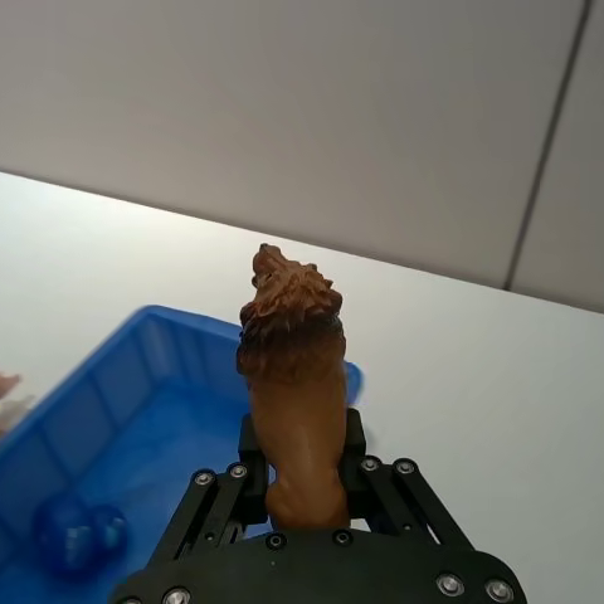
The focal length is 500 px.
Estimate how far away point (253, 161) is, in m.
0.547
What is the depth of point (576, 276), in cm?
45.2
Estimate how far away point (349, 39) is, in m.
0.423
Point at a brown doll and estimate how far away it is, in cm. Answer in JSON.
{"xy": [292, 346], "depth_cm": 14.2}
